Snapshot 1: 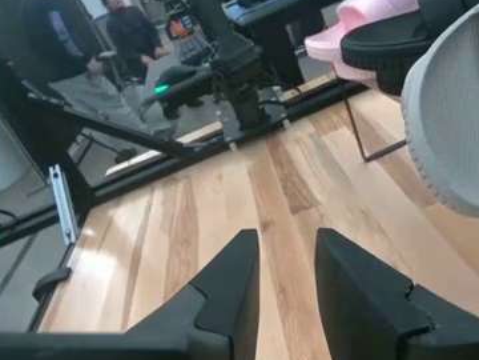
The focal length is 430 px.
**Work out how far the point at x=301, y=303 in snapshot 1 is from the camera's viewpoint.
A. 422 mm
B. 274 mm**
A.

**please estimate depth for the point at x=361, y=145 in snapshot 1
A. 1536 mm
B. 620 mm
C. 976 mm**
B.

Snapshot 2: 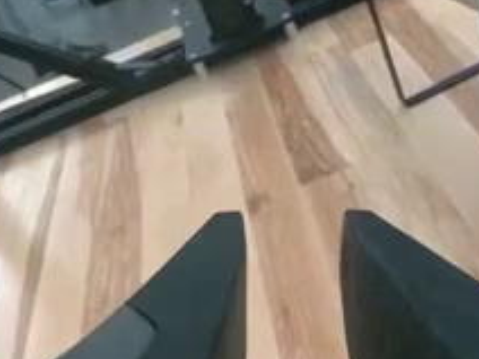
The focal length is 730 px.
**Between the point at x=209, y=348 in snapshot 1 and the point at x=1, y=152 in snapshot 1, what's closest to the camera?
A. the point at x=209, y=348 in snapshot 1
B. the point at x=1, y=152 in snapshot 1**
A.

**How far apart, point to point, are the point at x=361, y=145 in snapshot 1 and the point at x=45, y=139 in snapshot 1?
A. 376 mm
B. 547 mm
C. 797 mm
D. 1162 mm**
B.

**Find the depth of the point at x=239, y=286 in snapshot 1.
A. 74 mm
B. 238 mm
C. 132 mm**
A.

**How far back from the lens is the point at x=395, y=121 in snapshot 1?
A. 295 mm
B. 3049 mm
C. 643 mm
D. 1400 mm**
C.

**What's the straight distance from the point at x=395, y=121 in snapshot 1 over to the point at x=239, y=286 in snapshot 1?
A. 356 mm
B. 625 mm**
B.

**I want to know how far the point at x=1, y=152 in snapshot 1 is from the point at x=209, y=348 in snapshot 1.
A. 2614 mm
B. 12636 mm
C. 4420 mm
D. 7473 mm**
C.

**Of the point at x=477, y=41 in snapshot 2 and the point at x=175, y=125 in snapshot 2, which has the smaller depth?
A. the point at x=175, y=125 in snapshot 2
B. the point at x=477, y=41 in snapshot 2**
B.

